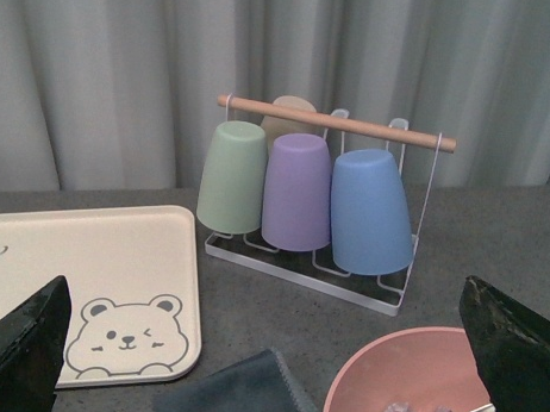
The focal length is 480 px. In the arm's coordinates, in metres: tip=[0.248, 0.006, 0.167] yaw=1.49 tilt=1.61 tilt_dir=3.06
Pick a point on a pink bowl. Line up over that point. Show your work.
Pink bowl: pixel (422, 367)
Spot straight below the gripper: below the picture
Gap right in the picture ≈ 0.139 m
Gap up in the picture ≈ 0.171 m
Picture right, in the arm's axes = (cos(yaw), sin(yaw)) = (cos(1.49), sin(1.49)) = (0.081, 0.997)
Picture up, in the arm's axes = (-sin(yaw), cos(yaw)) = (-0.997, 0.081)
Move = gap right × picture right + gap up × picture up = 0.139 × (0.081, 0.997) + 0.171 × (-0.997, 0.081) = (-0.159, 0.152) m
New position = tip + move = (0.248, 0.006) + (-0.159, 0.152) = (0.089, 0.158) m
Length of the move = √((-0.159)² + 0.152²) = 0.220 m
Lined up already (within 0.02 m)? 0.220 ≥ 0.02, so no
